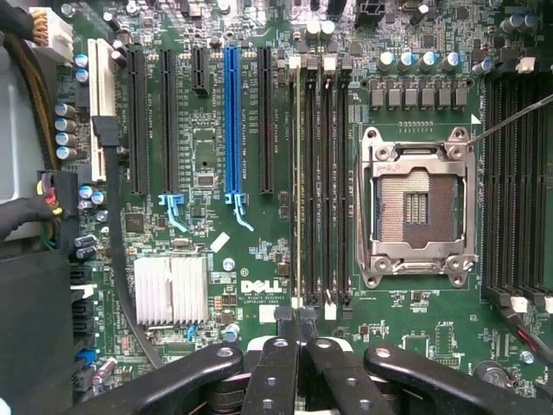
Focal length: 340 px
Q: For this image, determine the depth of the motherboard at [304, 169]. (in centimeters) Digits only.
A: 22
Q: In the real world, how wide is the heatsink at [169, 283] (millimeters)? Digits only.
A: 45
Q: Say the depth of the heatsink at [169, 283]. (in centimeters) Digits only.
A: 22
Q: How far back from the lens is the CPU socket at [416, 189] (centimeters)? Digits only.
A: 22
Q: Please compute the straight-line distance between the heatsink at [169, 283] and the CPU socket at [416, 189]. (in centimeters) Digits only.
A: 17
